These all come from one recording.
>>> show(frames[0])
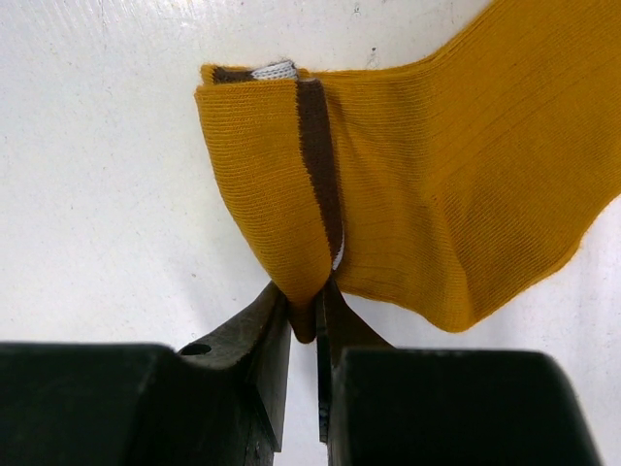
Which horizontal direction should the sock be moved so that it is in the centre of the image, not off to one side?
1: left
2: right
1
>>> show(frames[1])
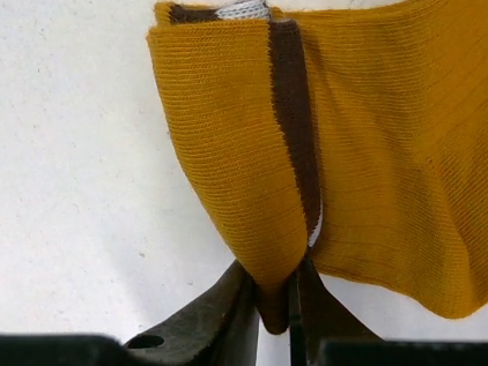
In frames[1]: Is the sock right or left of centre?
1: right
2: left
1
